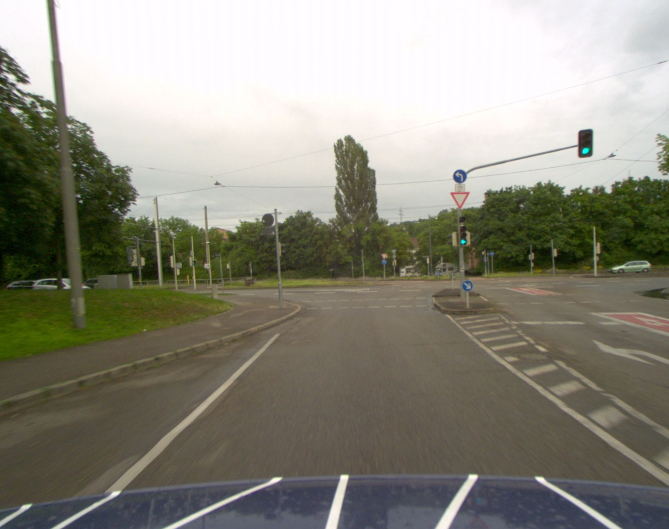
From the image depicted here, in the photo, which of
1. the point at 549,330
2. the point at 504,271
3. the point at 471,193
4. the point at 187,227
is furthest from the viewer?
the point at 187,227

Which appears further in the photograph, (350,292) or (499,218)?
(499,218)

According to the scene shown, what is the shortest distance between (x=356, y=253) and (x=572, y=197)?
109 ft

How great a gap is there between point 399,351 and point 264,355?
2.93 metres

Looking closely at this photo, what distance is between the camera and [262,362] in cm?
764

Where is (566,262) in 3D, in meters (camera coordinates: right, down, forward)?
(34.64, -0.22, 55.79)

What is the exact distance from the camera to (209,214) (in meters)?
62.2

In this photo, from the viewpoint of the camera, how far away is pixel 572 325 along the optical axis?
10.7m

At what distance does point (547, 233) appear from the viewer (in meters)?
52.3

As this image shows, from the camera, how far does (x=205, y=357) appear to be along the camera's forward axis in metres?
8.31

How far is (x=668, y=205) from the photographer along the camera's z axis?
175 ft

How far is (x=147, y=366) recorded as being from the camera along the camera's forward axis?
7062mm

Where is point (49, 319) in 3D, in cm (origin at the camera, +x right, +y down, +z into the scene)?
(-768, 151, 1041)

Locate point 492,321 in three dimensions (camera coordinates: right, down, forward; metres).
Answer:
(5.06, 1.84, 11.96)

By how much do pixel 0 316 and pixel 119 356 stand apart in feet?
14.3

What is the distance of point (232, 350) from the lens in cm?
901

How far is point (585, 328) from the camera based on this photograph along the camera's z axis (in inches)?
392

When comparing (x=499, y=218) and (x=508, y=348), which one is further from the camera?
(x=499, y=218)

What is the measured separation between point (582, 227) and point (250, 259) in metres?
49.4

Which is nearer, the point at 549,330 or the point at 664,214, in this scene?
the point at 549,330

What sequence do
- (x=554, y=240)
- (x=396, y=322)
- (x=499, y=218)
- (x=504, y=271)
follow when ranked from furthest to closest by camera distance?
1. (x=499, y=218)
2. (x=554, y=240)
3. (x=504, y=271)
4. (x=396, y=322)

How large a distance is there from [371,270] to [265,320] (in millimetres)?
46507

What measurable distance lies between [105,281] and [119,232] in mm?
6171
